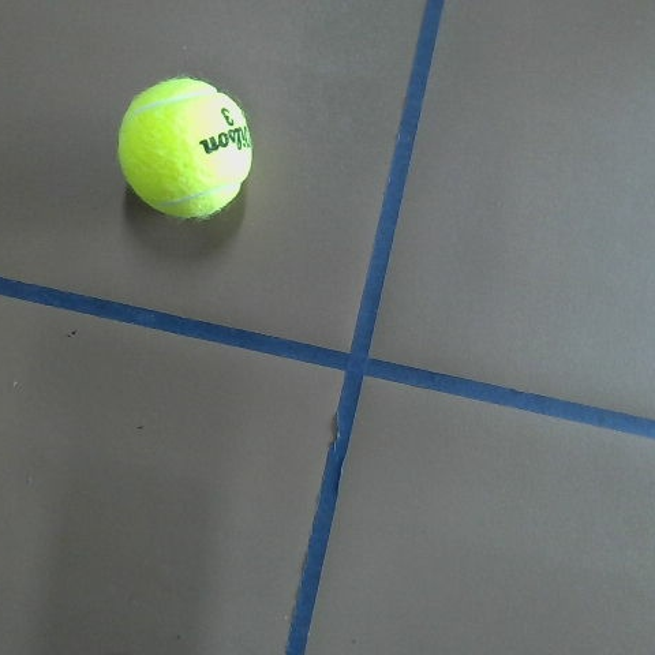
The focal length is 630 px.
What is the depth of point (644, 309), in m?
0.352
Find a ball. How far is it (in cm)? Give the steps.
Position in the image: (184, 153)
Edge pixels: (125, 117), (246, 177)
Apparent size = sqrt((246 - 125)^2 + (177 - 117)^2) = 135 px
Real size: about 6.5 cm
Distance from the camera = focal length * real size / apparent size = 630 * 6.5 / 135 = 30.3 cm
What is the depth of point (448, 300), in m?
0.354
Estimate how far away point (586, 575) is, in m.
0.343
